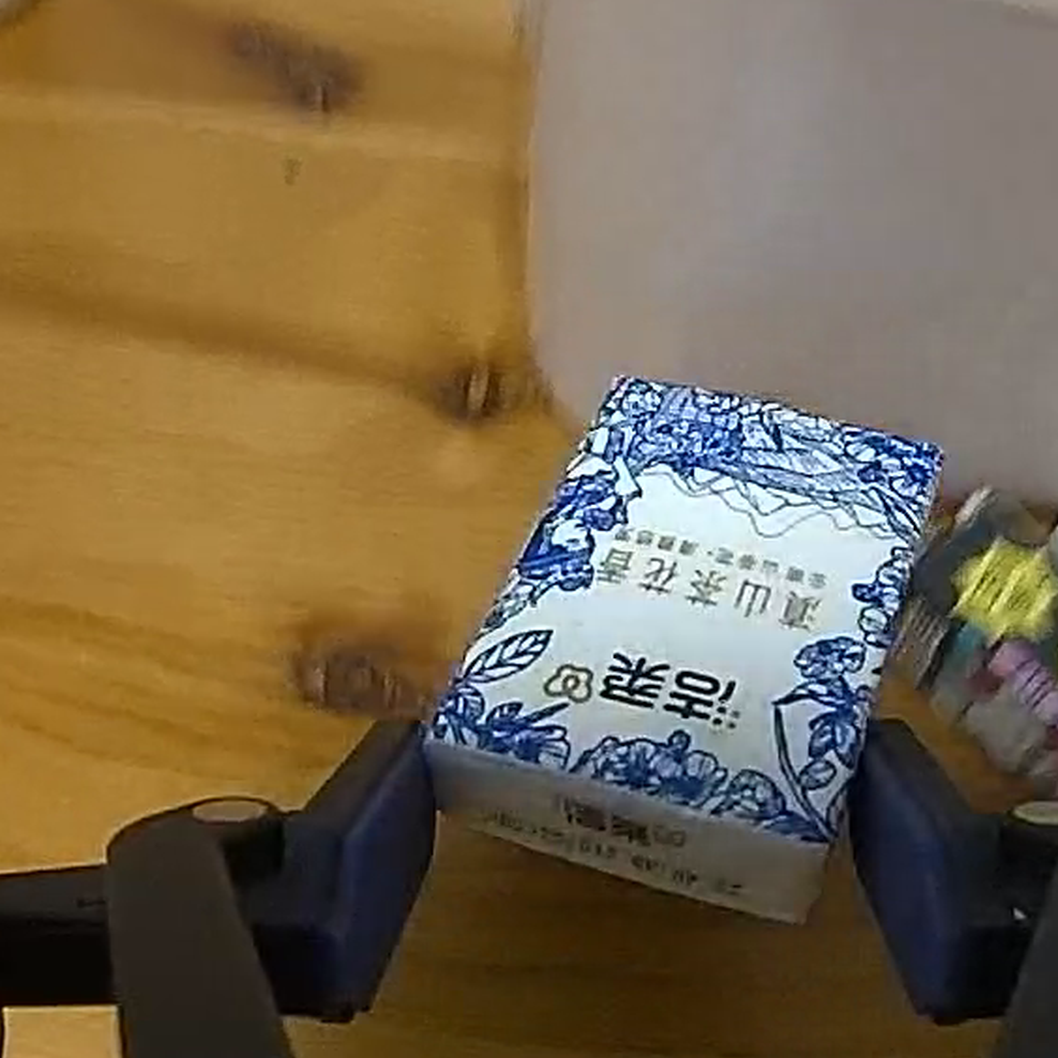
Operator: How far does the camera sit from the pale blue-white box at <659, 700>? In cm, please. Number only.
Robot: 14.2
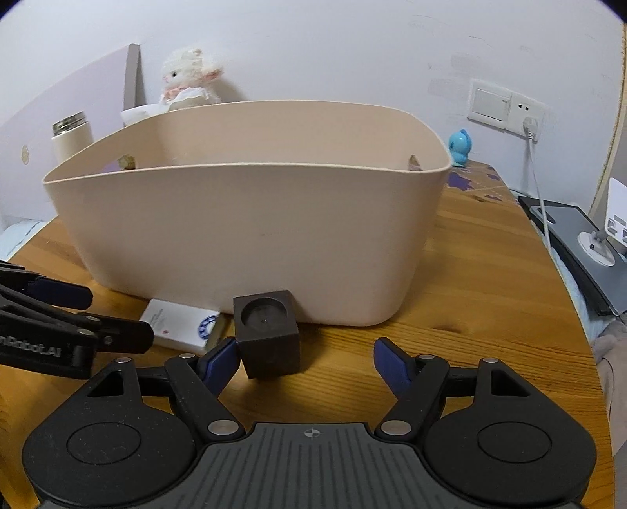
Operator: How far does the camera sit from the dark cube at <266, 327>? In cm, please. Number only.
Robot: 13.1
